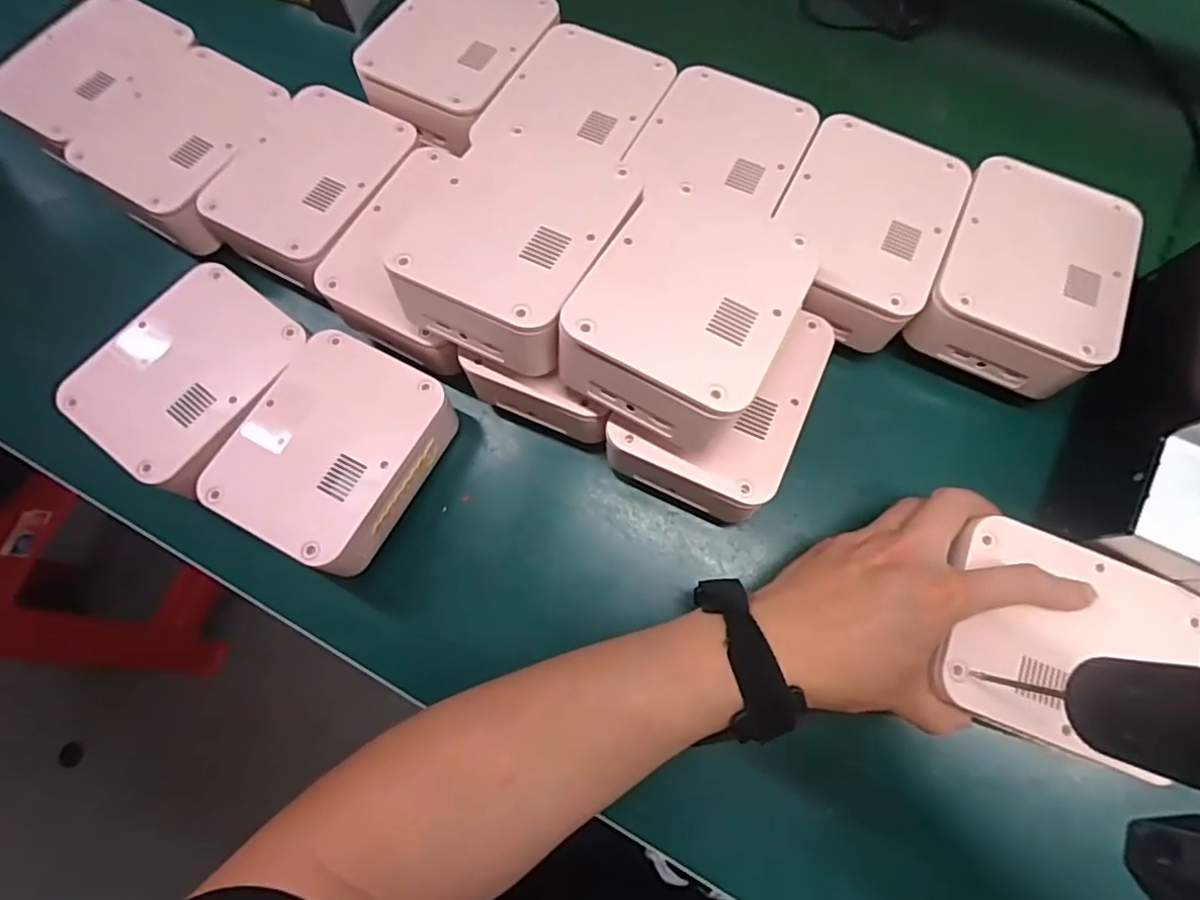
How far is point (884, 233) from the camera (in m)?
0.349
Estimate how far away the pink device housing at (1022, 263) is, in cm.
37.0
